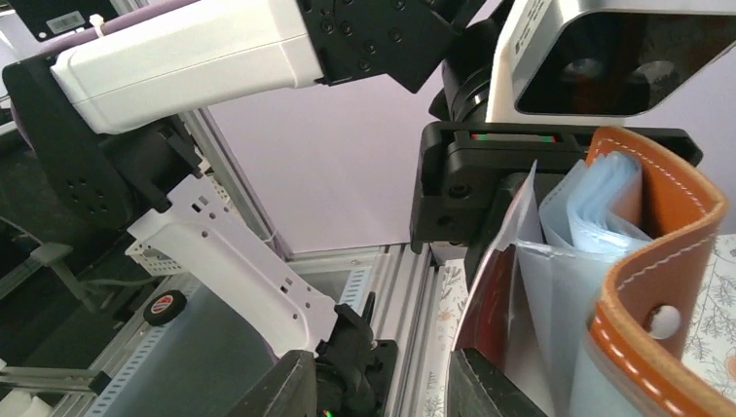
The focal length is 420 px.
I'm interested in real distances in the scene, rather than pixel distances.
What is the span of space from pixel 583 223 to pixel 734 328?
0.49 meters

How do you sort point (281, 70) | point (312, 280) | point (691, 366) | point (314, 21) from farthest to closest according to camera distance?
point (312, 280) > point (691, 366) > point (281, 70) > point (314, 21)

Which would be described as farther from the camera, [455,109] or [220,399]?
[220,399]

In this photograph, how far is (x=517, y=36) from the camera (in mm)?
116

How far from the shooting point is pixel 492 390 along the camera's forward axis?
0.07 metres

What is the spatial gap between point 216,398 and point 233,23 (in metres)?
0.53

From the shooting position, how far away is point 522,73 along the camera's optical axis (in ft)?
0.37

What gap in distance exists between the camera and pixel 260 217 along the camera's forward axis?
0.78 meters

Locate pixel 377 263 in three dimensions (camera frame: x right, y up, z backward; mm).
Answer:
(16, -95, -719)

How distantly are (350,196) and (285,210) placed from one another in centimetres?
13.6

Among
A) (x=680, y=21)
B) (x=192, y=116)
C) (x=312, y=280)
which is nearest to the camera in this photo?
(x=680, y=21)

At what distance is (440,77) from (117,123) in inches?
15.38

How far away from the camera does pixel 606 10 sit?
0.09m

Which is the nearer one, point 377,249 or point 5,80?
point 5,80

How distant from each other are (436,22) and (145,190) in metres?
0.24

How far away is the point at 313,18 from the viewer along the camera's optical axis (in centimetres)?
20.5

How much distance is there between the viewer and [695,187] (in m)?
0.09

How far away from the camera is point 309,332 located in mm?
382

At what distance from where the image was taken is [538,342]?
0.319 feet

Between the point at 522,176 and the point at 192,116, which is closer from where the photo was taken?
the point at 522,176

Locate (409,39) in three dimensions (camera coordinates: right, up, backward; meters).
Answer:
(0.019, 0.078, -0.195)

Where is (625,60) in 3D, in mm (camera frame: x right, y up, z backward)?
(63, 36, -101)

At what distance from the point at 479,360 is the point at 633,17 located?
0.08 metres
